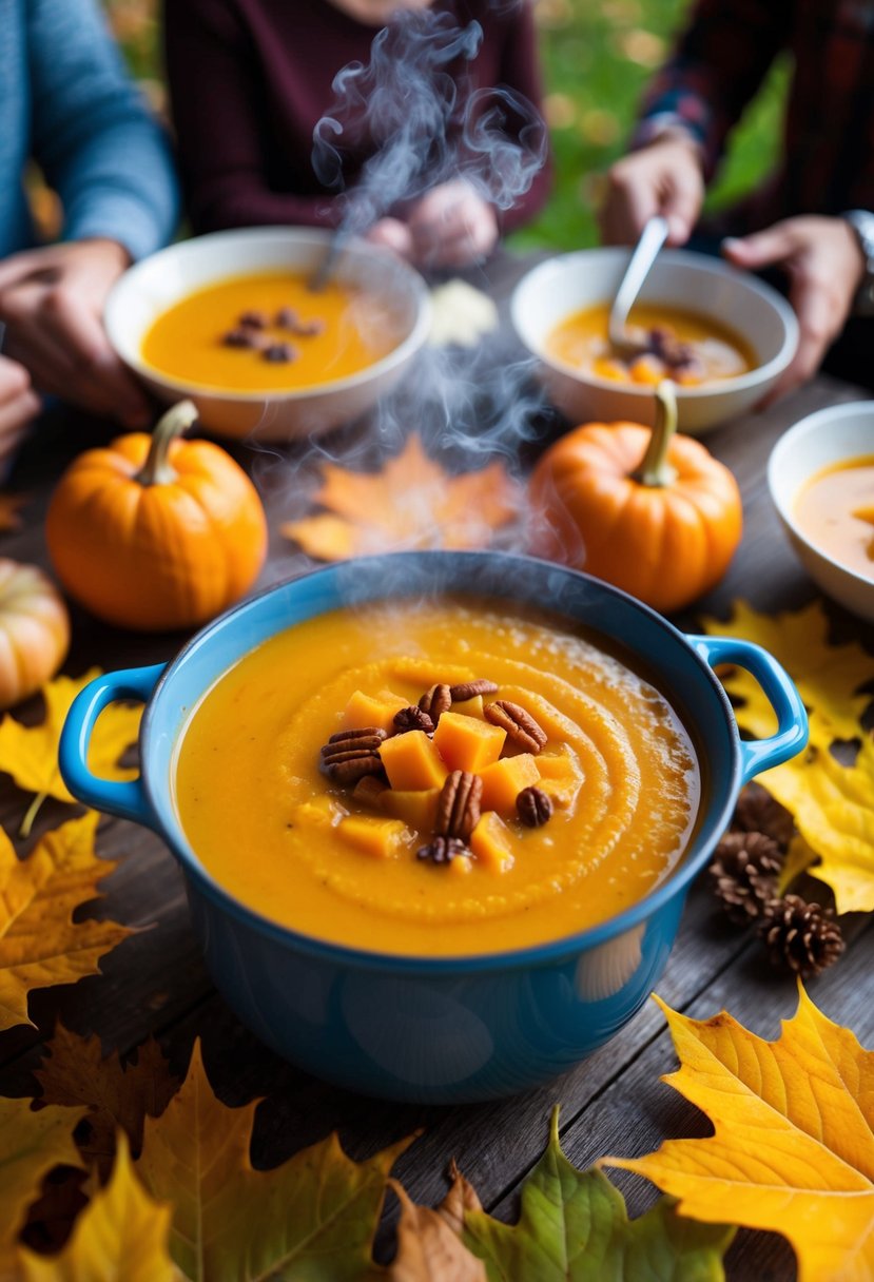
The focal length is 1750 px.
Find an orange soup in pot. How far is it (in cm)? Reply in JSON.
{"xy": [435, 777], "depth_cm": 68.6}
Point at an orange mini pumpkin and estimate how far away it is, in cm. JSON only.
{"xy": [156, 529], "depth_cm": 86.5}
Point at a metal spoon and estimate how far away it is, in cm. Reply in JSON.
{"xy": [634, 289], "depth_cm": 111.3}
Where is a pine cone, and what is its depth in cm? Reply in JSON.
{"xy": [746, 873], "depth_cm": 76.1}
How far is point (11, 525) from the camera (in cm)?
95.9
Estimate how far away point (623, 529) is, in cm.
89.2
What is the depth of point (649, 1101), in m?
0.683
